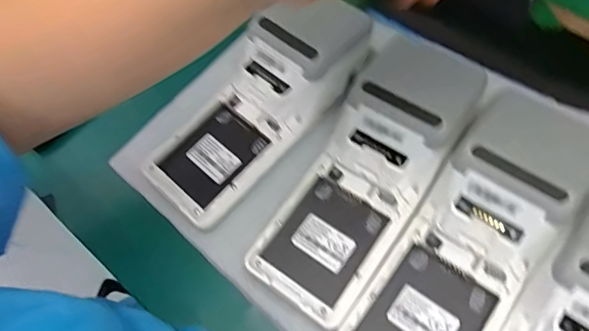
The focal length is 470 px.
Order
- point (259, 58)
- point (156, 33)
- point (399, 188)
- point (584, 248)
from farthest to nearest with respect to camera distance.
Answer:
point (259, 58) → point (399, 188) → point (584, 248) → point (156, 33)

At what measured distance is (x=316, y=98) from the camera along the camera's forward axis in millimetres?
365

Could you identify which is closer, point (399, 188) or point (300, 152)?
point (399, 188)

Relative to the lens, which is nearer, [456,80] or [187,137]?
[456,80]

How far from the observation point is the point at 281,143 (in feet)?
1.209

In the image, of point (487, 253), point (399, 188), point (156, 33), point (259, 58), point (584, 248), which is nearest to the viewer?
point (156, 33)

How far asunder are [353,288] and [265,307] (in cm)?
6.3

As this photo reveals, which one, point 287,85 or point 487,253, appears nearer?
point 487,253

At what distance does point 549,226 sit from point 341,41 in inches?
7.30

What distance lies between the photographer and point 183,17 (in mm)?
229

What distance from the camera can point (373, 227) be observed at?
13.22 inches

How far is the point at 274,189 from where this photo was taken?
36.4 cm

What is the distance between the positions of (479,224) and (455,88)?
0.314 feet

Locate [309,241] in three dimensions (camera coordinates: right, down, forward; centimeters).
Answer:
(1.0, 5.4, 33.7)

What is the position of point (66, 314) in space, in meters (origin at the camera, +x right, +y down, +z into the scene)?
(-0.111, 0.072, 0.232)

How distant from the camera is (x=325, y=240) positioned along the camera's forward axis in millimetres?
336

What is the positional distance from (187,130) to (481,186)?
0.741 ft

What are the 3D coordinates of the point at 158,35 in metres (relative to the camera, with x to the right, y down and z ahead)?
(-0.068, -0.065, 0.236)

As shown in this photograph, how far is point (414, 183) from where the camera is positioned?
328 mm

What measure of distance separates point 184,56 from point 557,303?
0.817 ft

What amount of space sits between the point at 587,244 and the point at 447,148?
96 millimetres

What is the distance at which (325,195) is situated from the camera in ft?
1.157

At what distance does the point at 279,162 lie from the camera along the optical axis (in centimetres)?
36.9
